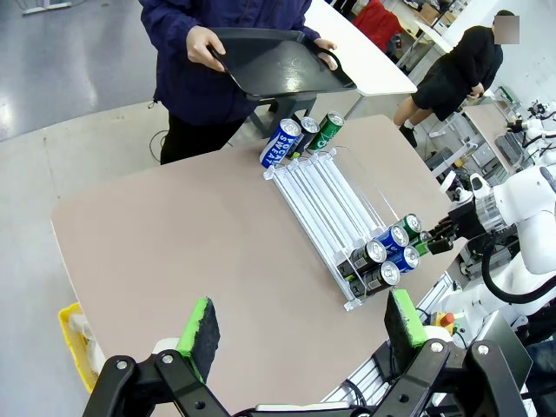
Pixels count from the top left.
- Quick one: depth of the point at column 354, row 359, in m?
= 0.624
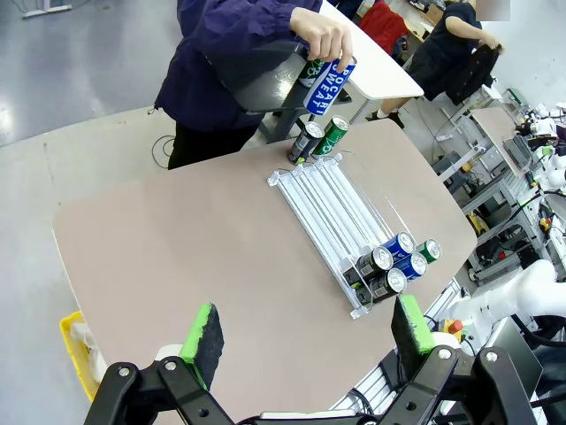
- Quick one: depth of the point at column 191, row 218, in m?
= 0.635
